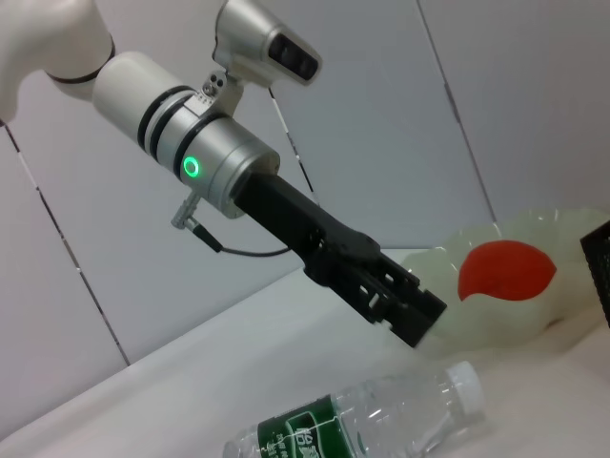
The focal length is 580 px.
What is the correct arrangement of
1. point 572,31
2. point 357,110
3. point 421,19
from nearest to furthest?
point 572,31, point 421,19, point 357,110

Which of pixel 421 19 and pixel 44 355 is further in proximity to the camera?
pixel 44 355

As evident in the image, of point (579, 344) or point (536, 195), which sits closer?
point (579, 344)

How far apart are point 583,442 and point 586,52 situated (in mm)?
335

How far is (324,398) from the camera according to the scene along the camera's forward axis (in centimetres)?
41.6

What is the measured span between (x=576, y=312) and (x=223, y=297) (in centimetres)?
60.1

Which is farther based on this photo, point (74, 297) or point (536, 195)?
point (74, 297)

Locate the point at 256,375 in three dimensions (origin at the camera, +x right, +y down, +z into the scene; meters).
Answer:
(-0.061, 0.161, 0.642)

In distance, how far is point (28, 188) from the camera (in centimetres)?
81.5

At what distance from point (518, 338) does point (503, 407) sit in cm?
8.0

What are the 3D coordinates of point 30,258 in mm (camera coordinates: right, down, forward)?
(-395, 39, 817)

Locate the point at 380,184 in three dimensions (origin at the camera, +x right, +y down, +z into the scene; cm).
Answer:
(10.2, -6.8, 85.2)

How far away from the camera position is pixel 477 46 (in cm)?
60.0

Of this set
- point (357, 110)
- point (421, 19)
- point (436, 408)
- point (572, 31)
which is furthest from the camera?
point (357, 110)

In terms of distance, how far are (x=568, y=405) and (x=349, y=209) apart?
1.987 feet

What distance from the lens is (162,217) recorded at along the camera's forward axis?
2.977ft

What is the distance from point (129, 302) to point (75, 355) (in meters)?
0.10

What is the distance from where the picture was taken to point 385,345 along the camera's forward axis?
58.2 cm

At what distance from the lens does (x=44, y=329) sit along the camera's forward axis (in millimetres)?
827

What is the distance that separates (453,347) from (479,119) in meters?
0.27

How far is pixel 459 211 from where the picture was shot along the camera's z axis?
0.73 metres

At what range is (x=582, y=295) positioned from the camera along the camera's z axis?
469 mm

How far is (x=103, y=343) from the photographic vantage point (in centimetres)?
86.7
